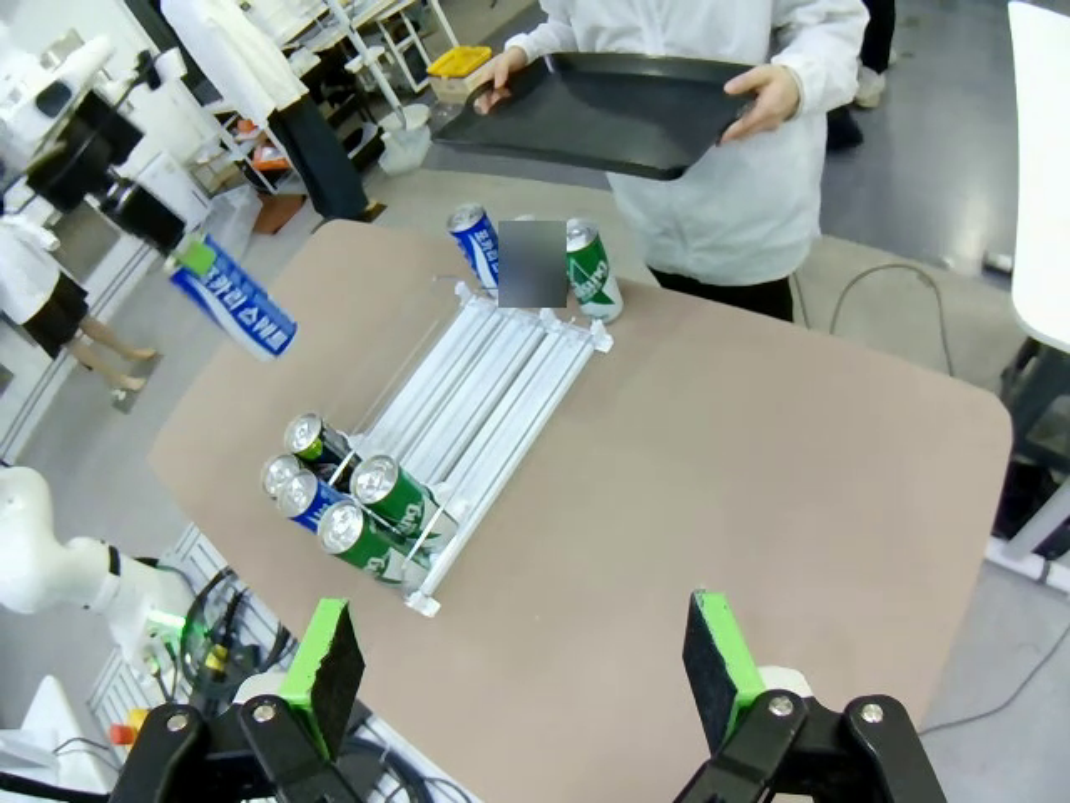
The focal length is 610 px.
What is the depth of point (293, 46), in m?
2.679
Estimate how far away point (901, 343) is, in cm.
152.2
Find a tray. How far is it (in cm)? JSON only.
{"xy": [614, 112], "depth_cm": 62.4}
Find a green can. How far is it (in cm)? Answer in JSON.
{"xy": [380, 484], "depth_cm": 54.2}
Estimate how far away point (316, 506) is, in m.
0.574
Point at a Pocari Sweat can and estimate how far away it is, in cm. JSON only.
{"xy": [209, 276], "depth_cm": 42.7}
